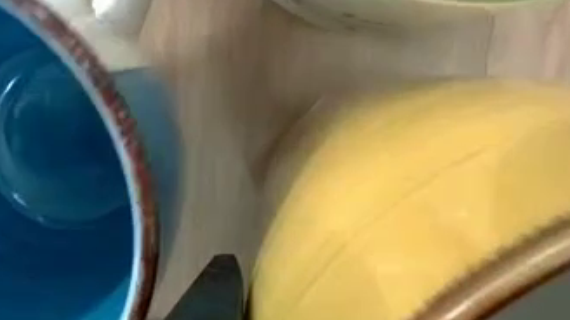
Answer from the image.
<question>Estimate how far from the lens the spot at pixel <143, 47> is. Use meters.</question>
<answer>Roughly 0.178 meters.</answer>
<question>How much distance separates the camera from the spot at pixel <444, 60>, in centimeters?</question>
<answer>19.7 centimeters, roughly.</answer>
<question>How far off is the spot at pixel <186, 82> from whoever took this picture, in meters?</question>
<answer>Looks like 0.181 meters.</answer>
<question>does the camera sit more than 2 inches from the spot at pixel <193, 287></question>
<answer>Yes</answer>
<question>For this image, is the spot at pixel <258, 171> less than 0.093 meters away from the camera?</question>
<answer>No</answer>
